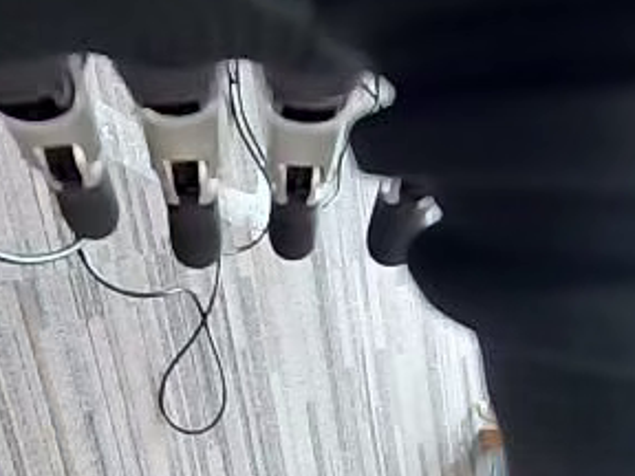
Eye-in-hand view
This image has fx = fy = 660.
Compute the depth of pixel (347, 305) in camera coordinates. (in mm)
1089 millimetres
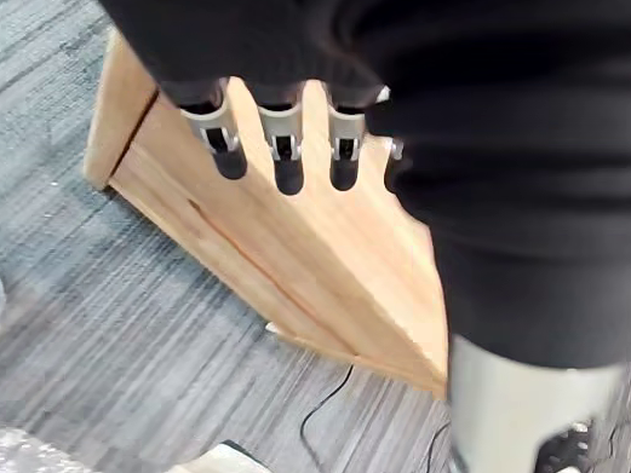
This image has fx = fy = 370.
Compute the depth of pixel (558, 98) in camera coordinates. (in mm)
43 millimetres
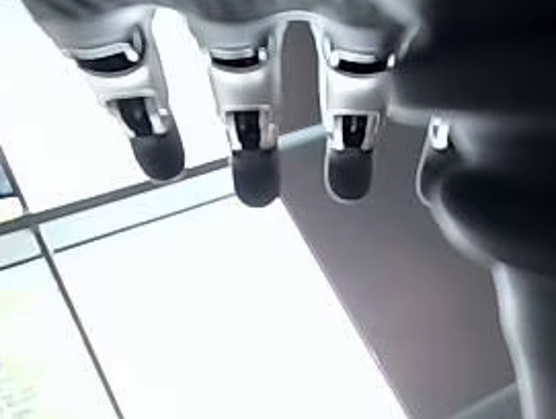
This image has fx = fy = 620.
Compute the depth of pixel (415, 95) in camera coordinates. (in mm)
65 millimetres
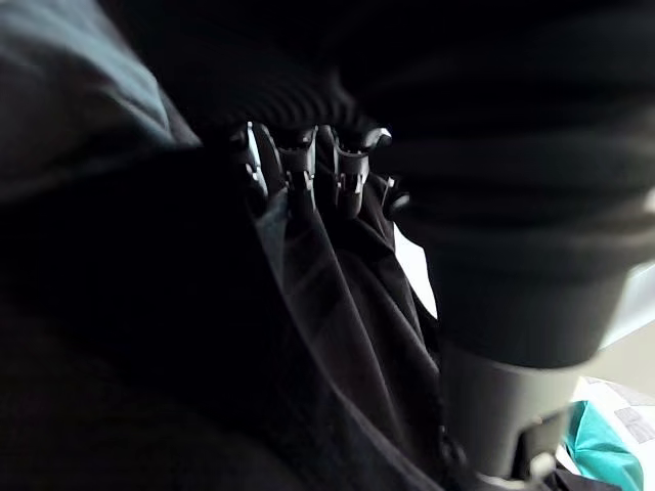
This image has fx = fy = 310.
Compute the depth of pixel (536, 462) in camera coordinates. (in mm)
81 millimetres
